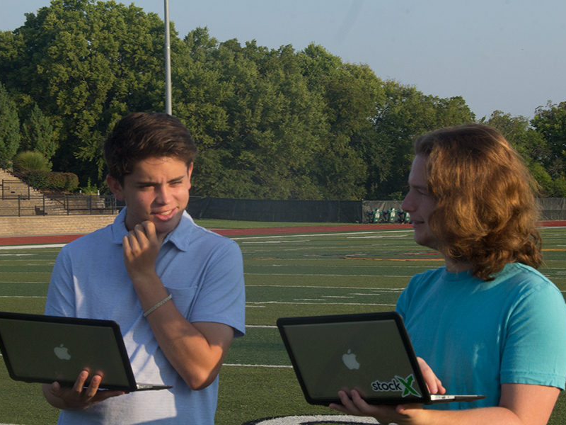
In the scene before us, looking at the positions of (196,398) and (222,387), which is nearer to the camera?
(196,398)

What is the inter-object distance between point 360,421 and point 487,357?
9.81 feet

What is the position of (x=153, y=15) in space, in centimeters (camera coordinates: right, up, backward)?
(-1198, 1822, -6393)

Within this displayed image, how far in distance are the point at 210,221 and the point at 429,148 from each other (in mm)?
44523

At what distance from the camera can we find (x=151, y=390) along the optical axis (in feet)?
6.88

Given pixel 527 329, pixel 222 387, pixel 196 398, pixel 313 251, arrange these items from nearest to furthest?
pixel 527 329 → pixel 196 398 → pixel 222 387 → pixel 313 251

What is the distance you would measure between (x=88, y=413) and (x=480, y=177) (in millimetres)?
1349

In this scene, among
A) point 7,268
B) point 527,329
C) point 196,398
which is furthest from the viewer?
point 7,268

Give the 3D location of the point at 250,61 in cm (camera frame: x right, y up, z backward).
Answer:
(-295, 1356, -6171)

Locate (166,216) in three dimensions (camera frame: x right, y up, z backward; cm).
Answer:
(-37, -1, -217)

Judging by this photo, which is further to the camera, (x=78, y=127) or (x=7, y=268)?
(x=78, y=127)

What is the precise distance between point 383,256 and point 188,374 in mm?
17134

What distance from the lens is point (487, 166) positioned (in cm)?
185

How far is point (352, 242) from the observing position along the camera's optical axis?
83.0ft

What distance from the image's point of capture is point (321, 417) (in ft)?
15.7

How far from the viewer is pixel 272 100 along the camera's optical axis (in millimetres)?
57862

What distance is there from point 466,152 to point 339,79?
71.8 m

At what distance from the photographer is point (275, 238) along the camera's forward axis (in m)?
28.2

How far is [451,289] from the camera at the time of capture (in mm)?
2001

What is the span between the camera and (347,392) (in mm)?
1671

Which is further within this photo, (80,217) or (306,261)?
(80,217)

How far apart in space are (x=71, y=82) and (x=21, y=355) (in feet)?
190

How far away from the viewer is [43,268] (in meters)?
15.9
